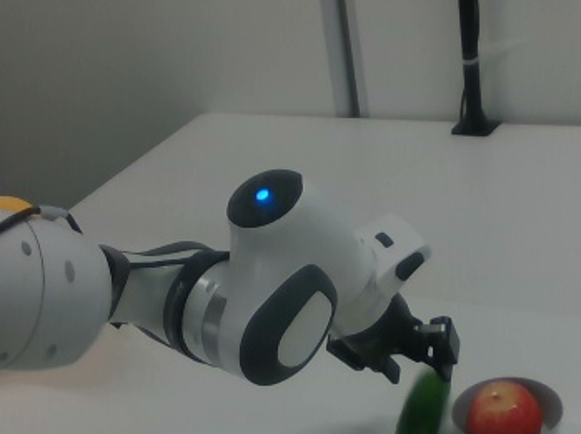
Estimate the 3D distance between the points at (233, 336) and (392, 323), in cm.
20.0
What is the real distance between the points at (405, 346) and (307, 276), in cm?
21.5
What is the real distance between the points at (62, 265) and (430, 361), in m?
0.49
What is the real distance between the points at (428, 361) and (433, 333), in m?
0.05
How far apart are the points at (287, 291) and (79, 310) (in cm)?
21.5
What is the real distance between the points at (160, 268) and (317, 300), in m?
0.14
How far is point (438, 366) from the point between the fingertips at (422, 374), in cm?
5.7
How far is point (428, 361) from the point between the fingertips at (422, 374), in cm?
6.3
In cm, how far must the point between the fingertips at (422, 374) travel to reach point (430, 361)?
6.4
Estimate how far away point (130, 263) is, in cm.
85.7
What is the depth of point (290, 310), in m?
0.84
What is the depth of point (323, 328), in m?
0.87
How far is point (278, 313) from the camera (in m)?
0.83
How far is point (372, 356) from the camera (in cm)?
105.7
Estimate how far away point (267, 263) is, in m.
0.83
